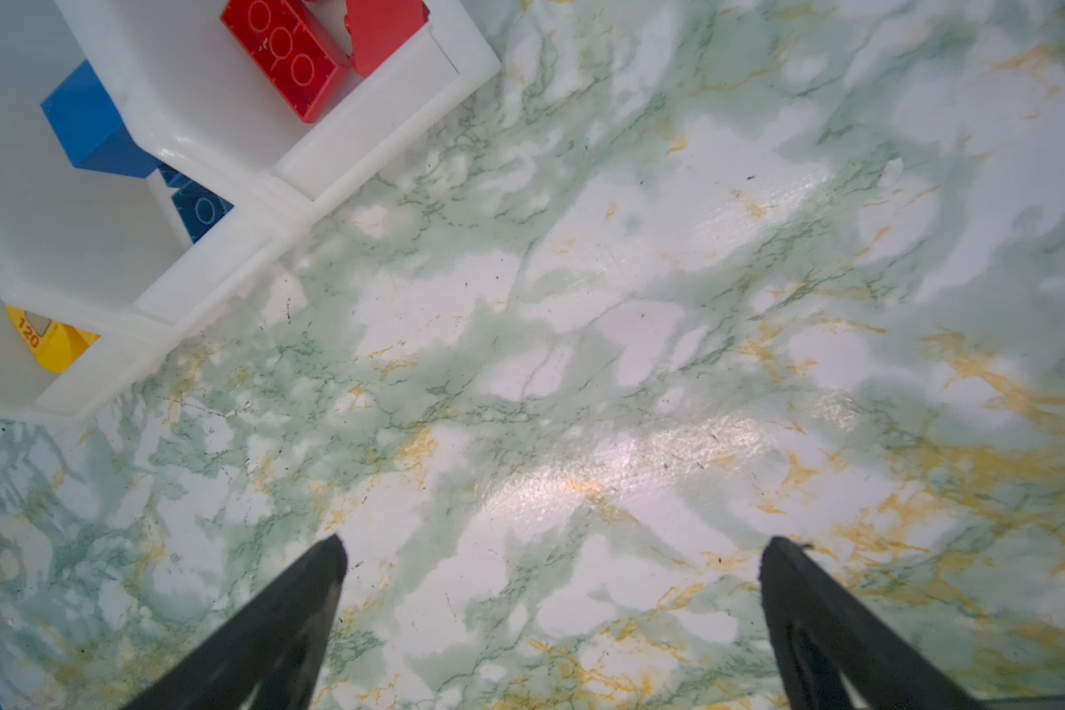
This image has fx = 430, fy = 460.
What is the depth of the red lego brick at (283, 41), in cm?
21.2
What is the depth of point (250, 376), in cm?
27.9
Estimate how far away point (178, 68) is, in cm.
17.4
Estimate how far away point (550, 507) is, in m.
0.236
